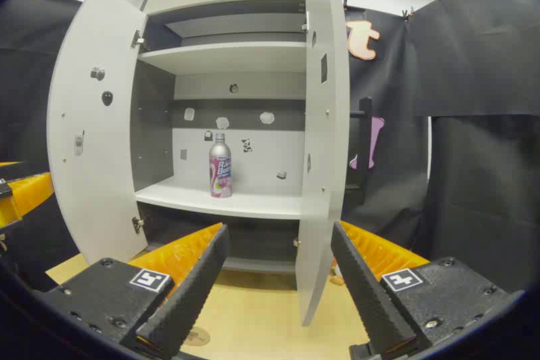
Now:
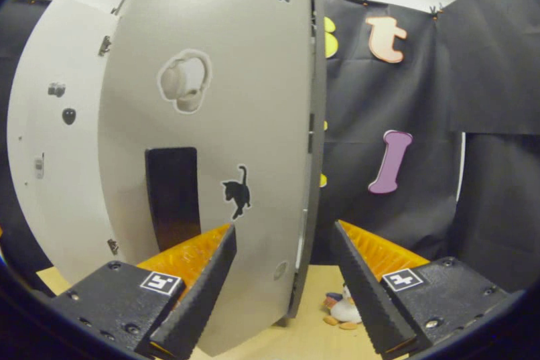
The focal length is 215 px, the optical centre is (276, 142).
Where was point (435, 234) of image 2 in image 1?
[413, 207]
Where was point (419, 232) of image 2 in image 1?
[398, 205]
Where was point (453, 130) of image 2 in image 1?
[420, 115]
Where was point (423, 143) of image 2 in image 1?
[394, 126]
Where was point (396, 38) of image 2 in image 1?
[371, 39]
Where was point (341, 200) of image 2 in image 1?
hidden
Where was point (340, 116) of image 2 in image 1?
hidden
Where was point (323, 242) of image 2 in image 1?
hidden
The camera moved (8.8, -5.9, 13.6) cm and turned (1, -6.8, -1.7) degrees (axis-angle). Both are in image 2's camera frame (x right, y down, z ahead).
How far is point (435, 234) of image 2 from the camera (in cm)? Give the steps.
Match in image 1: (413, 207)
Lens distortion: too large to triangulate
Depth by eye ≈ 71.1 cm
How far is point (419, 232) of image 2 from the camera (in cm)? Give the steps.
Match in image 1: (398, 205)
Lens distortion: too large to triangulate
Depth by eye ≈ 74.3 cm
